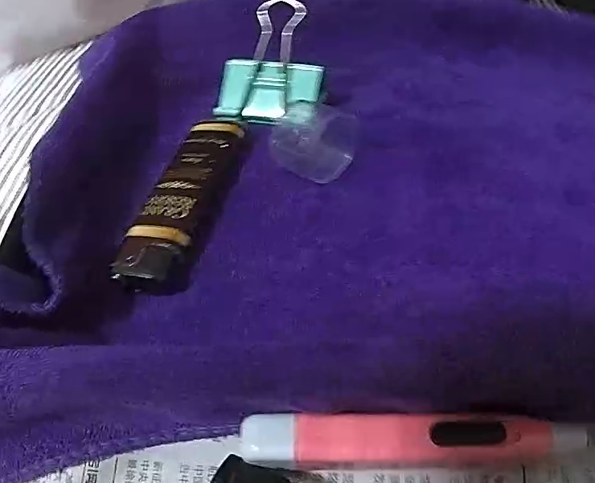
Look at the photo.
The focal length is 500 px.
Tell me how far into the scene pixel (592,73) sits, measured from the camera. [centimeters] 22.5
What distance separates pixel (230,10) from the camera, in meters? 0.231
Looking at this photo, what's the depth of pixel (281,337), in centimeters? 13.5
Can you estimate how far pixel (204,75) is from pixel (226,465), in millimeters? 182
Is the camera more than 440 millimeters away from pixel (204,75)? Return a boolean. False
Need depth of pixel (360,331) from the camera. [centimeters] 13.4
